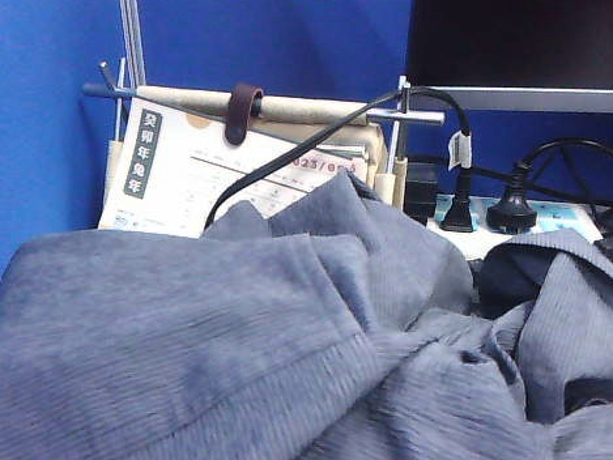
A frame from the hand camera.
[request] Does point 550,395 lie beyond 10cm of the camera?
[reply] yes
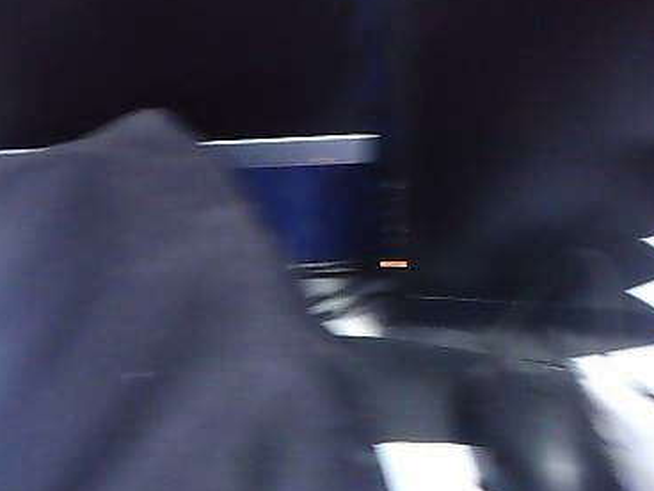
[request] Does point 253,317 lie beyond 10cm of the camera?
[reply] yes
